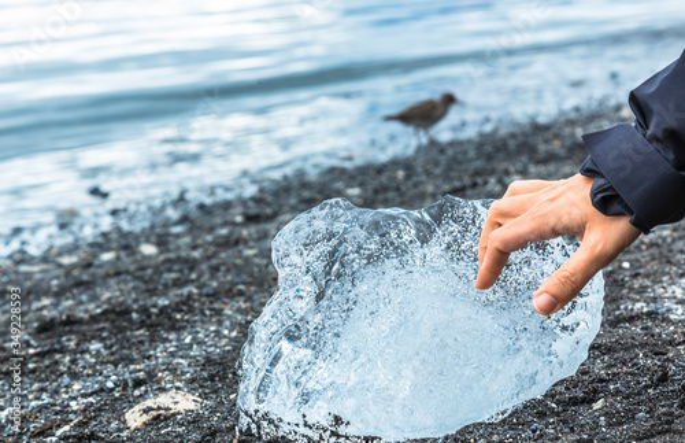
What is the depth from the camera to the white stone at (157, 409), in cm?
249.6
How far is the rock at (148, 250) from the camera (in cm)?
472.3
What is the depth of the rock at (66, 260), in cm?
476.4
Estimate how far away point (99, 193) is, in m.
6.340
